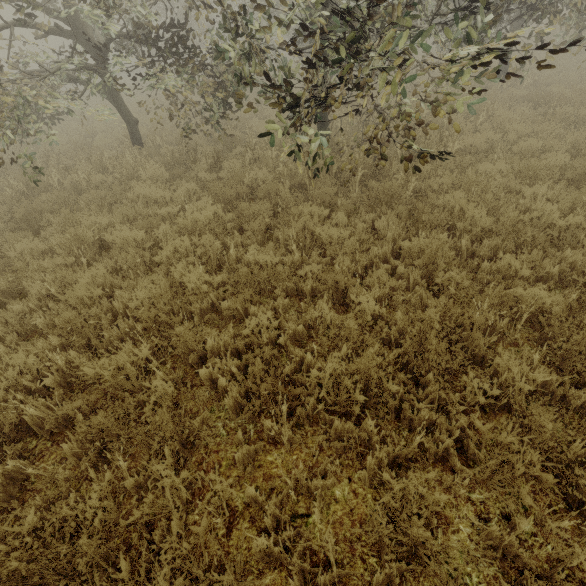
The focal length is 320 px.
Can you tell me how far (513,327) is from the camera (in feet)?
13.1

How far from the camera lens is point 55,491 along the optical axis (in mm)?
2949

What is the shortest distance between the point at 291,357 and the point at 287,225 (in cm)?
288

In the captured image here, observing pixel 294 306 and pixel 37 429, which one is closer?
pixel 37 429

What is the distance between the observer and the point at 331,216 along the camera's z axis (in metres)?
6.17

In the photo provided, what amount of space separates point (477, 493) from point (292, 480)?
60.9 inches

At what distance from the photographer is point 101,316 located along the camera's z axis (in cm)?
450

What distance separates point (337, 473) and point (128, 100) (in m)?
25.1

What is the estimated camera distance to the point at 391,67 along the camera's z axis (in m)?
3.60

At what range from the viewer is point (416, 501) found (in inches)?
94.8

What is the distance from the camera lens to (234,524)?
262 cm

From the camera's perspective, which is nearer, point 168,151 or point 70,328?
point 70,328

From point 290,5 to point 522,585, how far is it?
8.73 meters

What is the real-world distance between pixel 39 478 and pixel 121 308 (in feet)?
7.18

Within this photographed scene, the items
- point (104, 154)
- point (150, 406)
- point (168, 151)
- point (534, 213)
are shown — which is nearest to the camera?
point (150, 406)

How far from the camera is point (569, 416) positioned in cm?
302

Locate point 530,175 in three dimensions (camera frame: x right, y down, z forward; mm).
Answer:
(4603, -2273, 6299)

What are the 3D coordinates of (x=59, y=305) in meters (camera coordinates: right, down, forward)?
(-3.47, 0.19, 4.73)

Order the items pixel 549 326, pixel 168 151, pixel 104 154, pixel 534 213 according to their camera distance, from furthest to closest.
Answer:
pixel 104 154 → pixel 168 151 → pixel 534 213 → pixel 549 326

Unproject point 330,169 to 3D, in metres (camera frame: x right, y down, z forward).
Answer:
(0.85, -2.80, 7.35)

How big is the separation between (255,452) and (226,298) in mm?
2281

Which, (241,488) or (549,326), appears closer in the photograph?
(241,488)

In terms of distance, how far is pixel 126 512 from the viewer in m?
2.76
